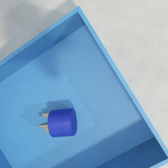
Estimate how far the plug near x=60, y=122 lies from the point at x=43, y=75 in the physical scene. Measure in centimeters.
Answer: about 8.1 cm
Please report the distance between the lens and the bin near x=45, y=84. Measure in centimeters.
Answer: about 30.2 cm
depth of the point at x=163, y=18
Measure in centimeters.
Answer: about 27.1 cm
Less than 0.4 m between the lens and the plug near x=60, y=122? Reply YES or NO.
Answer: YES
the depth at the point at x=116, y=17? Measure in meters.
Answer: about 0.280 m
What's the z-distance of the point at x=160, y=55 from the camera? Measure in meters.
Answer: about 0.276 m
